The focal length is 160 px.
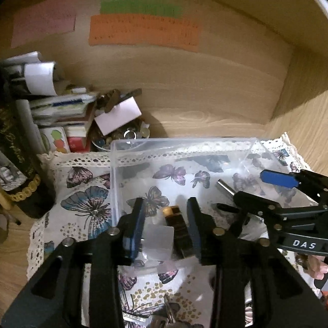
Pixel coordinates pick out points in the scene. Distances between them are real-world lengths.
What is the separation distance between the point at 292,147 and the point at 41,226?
588mm

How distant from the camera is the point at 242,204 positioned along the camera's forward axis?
0.478 ft

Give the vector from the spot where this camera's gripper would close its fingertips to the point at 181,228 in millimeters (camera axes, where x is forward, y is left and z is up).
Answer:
(46, -19, -45)

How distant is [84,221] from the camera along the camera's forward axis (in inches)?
6.82

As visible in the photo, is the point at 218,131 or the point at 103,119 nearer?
the point at 103,119

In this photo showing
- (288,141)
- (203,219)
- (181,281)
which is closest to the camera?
(203,219)

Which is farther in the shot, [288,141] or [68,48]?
[288,141]

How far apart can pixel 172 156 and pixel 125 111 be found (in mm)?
122

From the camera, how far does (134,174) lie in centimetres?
25.3

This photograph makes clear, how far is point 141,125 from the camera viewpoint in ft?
0.920

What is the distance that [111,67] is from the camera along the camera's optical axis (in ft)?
0.764

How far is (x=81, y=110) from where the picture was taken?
6.57 inches

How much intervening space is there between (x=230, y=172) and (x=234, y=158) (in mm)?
49

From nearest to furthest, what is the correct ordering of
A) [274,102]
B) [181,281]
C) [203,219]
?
[203,219] → [181,281] → [274,102]

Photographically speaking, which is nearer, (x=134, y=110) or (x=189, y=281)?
(x=189, y=281)

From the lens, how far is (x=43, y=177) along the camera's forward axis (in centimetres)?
17.5

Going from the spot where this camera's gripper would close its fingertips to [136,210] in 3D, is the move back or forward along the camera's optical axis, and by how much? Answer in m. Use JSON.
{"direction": "back", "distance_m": 0.033}

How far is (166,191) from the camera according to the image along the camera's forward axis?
0.236m

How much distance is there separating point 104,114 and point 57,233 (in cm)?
18.8

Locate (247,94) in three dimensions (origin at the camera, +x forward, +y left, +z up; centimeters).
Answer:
(33.9, -21.9, 18.3)

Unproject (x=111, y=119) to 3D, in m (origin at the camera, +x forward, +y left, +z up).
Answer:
(0.228, 0.084, 0.070)

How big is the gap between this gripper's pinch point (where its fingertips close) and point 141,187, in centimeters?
11.1

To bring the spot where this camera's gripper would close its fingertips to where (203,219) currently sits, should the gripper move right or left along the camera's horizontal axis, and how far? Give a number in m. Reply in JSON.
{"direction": "right", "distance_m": 0.022}

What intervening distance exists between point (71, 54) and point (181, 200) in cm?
31.7

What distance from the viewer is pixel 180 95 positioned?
30.9 centimetres

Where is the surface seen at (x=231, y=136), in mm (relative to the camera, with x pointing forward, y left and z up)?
(425, -200, 82)

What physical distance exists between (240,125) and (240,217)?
0.307m
